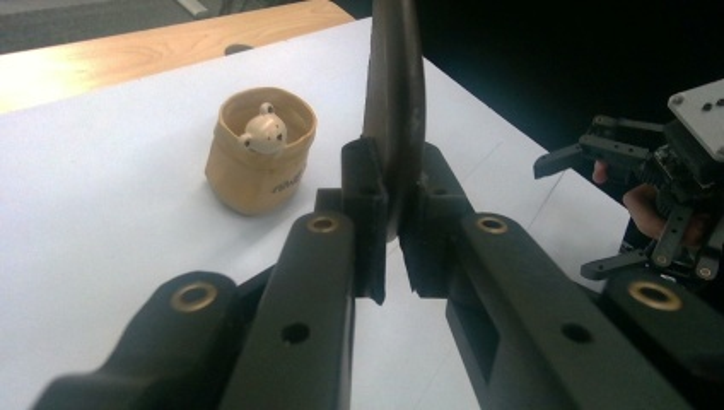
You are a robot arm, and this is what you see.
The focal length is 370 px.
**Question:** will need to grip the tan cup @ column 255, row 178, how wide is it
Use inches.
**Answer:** 3 inches

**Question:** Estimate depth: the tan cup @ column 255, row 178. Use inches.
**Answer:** 11 inches

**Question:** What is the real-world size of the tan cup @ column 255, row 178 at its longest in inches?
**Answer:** 4 inches

